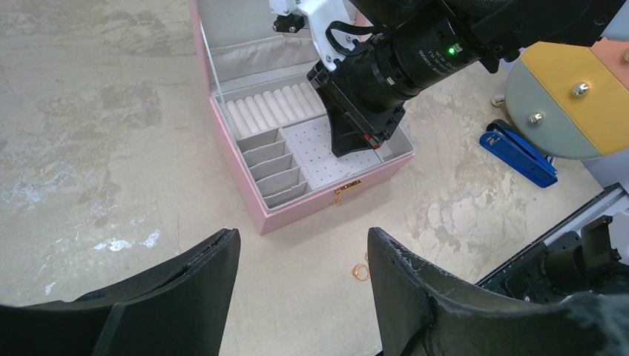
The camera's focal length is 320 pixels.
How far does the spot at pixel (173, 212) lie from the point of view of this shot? I'd say 40.4 centimeters.
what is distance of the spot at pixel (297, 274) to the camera About 41.2 centimeters.
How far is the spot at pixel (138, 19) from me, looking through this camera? Roughly 51.5 centimeters.
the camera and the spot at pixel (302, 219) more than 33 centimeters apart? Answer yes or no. yes
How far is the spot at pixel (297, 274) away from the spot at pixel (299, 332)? 6.9 centimeters
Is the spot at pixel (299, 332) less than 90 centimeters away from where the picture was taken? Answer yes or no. yes
